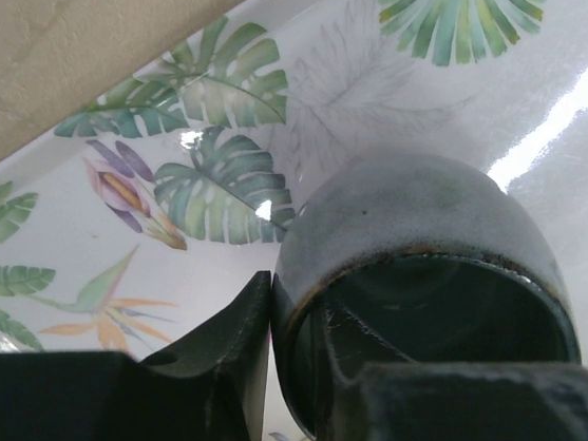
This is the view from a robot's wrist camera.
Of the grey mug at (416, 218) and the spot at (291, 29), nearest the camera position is the grey mug at (416, 218).
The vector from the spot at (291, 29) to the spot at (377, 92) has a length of 4.3 cm.
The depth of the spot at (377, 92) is 16.8 cm.
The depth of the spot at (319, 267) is 10.6 cm.
